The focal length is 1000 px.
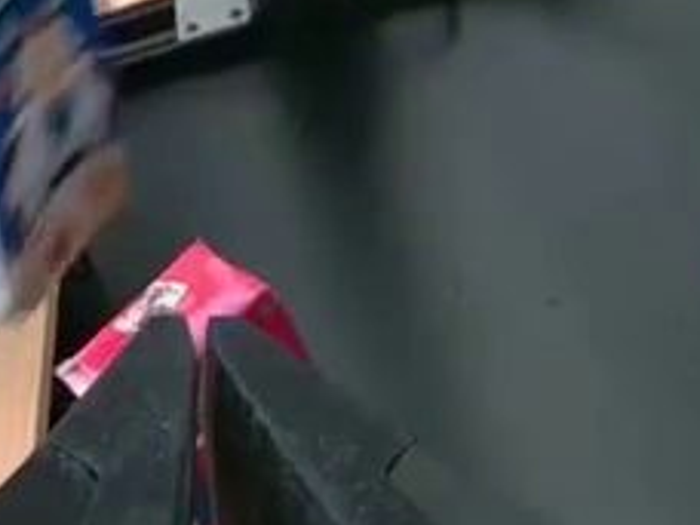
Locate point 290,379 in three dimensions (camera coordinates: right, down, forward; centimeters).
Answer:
(-0.6, 1.0, 9.0)

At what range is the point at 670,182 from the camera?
50.9 cm

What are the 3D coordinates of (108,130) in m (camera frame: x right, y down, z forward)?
(-0.069, -0.038, 0.277)

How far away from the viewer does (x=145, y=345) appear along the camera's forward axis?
3.72 inches

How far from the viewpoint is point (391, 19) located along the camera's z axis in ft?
2.092

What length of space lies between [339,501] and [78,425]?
21mm

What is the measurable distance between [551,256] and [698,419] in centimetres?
9.9

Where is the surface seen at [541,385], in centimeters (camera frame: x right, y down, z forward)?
(7.6, 5.0, 45.1)

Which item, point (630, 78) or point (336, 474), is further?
point (630, 78)

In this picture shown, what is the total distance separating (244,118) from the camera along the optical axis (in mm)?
605

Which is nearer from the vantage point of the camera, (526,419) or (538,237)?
(526,419)

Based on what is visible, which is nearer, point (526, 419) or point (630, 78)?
point (526, 419)

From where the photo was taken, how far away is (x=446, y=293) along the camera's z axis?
49.2 centimetres

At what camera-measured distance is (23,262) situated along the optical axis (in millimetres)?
245

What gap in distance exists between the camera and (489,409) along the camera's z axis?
1.470ft

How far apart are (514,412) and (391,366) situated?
5.7cm

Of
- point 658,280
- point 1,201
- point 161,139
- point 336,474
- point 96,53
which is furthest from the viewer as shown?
point 161,139

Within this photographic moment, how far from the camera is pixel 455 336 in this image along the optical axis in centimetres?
47.6

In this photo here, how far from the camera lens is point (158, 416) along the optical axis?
0.259ft

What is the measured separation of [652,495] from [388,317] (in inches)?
5.27

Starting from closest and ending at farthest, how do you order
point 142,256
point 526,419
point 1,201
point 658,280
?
point 1,201 → point 526,419 → point 658,280 → point 142,256

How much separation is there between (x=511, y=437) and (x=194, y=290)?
15.5 centimetres
